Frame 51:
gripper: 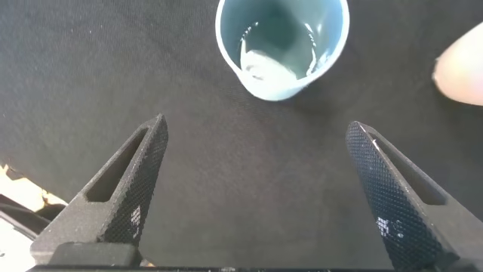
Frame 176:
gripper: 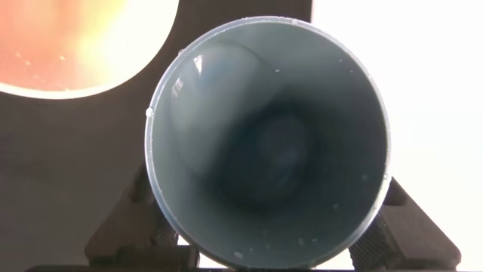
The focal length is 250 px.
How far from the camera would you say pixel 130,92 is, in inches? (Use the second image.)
9.1 inches

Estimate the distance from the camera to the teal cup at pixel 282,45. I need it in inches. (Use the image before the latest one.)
9.0 inches

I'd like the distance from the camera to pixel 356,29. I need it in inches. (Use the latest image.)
13.8 inches

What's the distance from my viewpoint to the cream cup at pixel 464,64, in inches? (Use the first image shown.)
7.1 inches

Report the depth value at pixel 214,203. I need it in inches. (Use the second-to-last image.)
9.6 inches

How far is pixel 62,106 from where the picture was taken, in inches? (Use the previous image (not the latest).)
10.0 inches

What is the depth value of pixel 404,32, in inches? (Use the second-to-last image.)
8.8 inches

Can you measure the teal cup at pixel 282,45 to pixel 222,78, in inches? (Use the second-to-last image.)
2.5 inches

